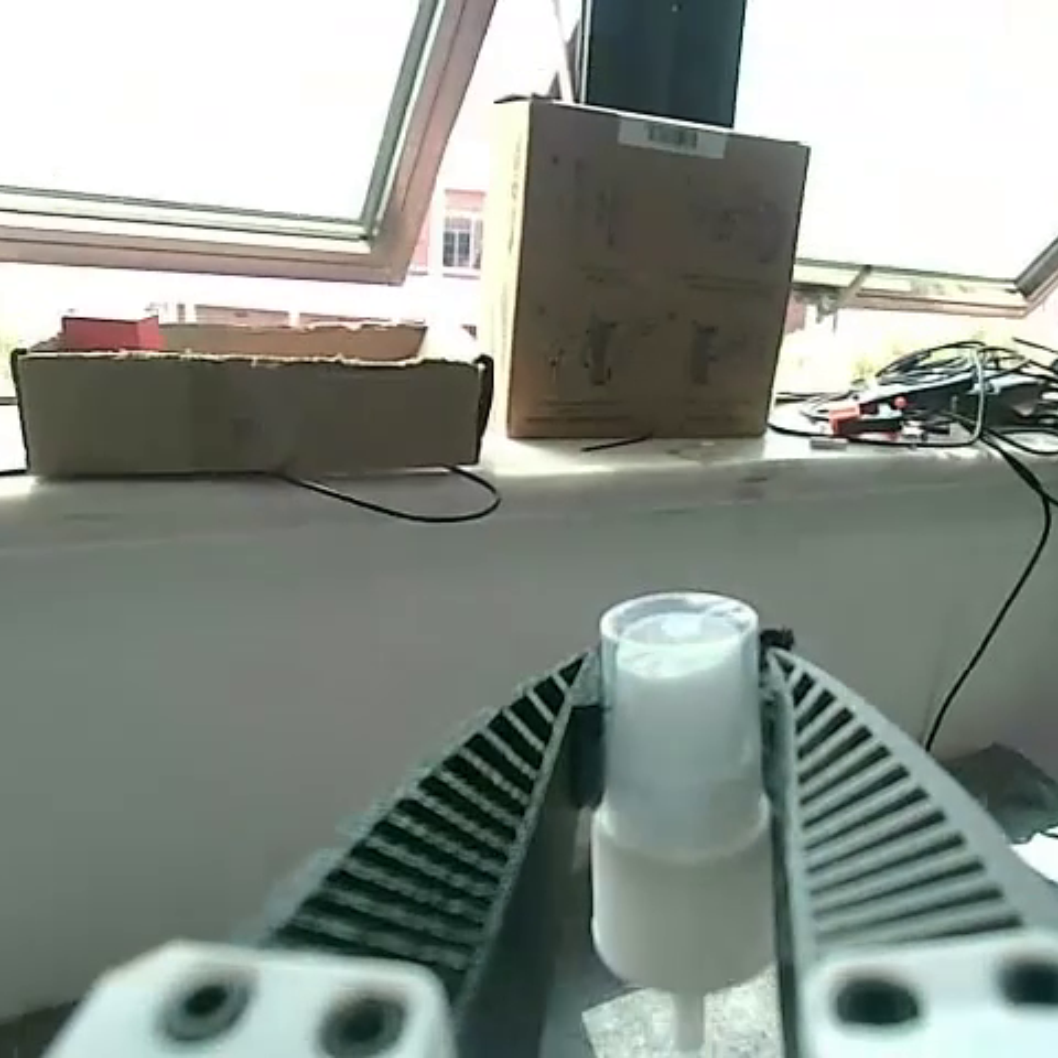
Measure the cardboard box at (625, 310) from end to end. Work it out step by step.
Physical size: about 17.3 cm
Endpoints: (608, 434), (653, 123)
Apparent size = sqrt((653 - 608)^2 + (434 - 123)^2) = 314 px
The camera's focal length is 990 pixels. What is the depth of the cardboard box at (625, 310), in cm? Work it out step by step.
Distance = focal length * physical size / apparent size = 990 * 17.3 / 314 = 54.5 cm
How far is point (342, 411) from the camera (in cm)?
42.2
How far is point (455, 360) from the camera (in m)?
0.429
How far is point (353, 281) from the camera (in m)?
0.894
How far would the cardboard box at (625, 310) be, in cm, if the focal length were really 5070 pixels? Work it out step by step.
Distance = focal length * physical size / apparent size = 5070 * 17.3 / 314 = 279.3 cm
